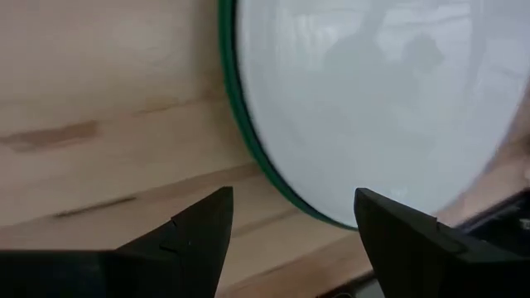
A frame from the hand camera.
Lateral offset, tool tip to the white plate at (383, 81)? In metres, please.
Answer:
Right by 0.068 metres
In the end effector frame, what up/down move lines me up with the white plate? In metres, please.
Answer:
Up by 0.038 metres
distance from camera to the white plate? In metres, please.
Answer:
0.179 metres
